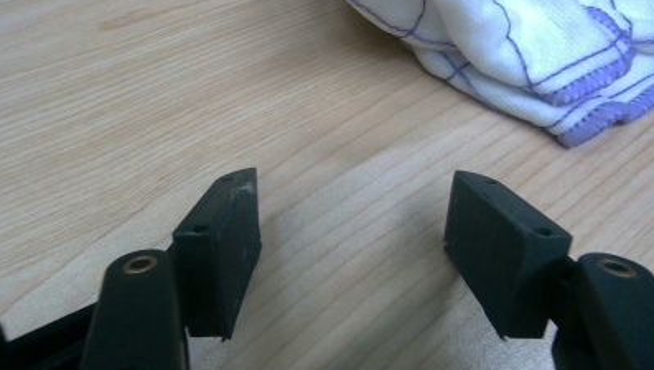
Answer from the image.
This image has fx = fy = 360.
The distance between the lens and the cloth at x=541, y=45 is 12 cm.
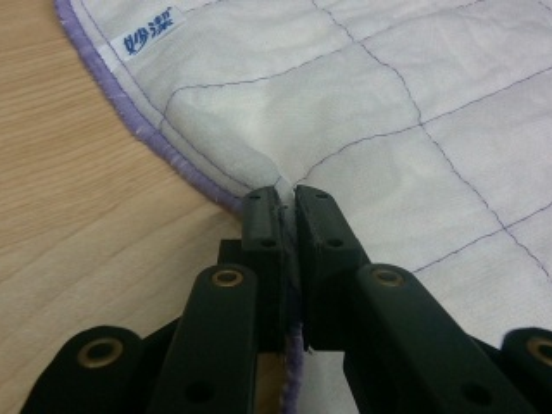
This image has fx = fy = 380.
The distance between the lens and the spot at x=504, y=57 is 16 cm.
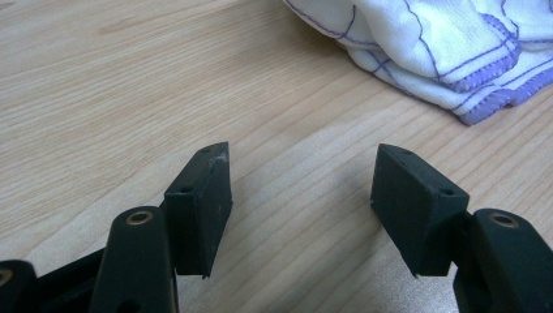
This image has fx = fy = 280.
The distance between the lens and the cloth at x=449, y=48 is 12 cm.
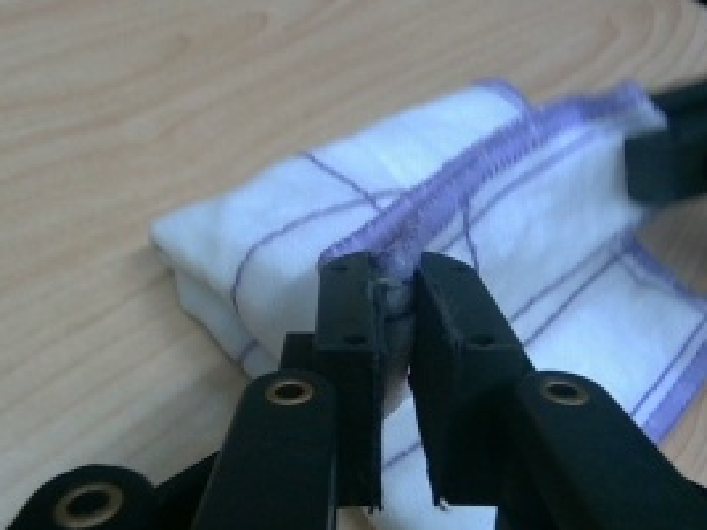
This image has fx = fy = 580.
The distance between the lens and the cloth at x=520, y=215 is 13 cm.
